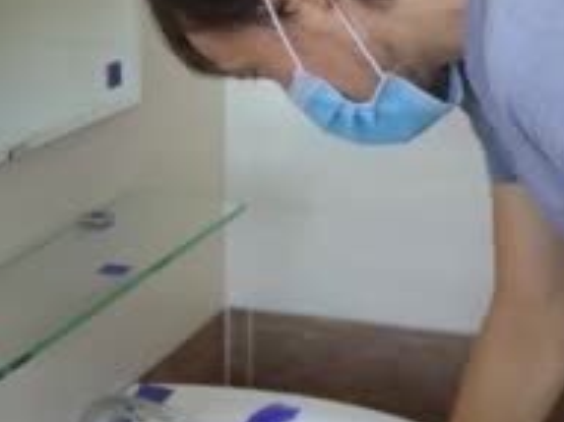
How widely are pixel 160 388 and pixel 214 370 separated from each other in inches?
10.0

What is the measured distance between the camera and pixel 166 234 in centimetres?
141

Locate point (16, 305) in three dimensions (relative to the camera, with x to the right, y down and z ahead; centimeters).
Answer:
(-21, 8, 121)

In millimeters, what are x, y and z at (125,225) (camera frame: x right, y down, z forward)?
(-147, 14, 1414)

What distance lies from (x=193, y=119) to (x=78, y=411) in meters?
0.35

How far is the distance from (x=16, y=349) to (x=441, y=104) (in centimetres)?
39

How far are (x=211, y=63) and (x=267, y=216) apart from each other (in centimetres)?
72

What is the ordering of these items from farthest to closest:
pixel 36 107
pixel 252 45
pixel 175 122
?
pixel 175 122, pixel 36 107, pixel 252 45

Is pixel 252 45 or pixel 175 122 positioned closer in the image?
pixel 252 45

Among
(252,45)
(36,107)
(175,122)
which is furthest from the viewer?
(175,122)

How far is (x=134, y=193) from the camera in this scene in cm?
149

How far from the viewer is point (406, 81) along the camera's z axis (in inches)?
37.0

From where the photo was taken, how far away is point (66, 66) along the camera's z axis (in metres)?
1.34

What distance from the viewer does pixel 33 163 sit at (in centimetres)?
130

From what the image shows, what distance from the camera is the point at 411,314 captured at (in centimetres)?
163

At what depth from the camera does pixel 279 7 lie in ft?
2.92

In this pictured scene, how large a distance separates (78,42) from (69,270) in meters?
0.22

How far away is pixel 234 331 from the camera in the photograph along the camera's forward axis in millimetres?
1716

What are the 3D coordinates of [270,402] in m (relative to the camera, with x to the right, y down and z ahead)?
(-0.01, 0.19, 1.46)

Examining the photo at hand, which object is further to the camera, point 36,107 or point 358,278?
point 358,278

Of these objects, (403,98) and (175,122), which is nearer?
(403,98)

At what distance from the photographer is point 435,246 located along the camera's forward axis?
1603 millimetres

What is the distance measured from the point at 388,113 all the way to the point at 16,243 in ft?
1.45
